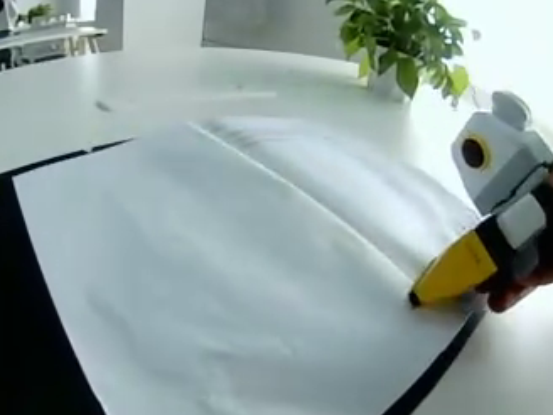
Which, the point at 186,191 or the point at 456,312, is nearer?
the point at 456,312

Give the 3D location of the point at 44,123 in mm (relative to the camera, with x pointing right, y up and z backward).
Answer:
(-266, 115, -353)

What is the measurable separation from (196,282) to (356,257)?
10.1 cm

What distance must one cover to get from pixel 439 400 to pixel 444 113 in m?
0.999

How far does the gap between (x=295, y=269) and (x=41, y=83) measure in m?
0.618

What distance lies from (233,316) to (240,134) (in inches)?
8.72

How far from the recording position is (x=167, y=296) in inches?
6.50

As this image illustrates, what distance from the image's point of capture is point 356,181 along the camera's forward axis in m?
0.311

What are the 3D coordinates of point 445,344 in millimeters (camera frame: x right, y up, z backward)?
(99, -70, -174)

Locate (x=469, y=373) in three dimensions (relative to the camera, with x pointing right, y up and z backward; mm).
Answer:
(116, -85, -167)

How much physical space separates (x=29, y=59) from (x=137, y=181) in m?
4.309

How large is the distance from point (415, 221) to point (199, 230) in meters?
0.172

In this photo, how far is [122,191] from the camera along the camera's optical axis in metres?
0.238

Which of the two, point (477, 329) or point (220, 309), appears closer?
point (220, 309)

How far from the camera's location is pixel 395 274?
0.212 meters

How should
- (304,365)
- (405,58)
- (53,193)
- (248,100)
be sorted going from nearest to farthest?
1. (304,365)
2. (53,193)
3. (248,100)
4. (405,58)

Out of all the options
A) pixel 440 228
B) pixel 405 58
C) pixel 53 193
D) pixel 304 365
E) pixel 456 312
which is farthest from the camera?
pixel 405 58

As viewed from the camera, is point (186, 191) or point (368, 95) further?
point (368, 95)

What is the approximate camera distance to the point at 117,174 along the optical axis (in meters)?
0.258

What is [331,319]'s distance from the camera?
0.564 feet

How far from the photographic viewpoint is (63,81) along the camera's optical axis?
1.783 ft

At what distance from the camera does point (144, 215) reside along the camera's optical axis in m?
0.218

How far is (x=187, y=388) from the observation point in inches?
4.93
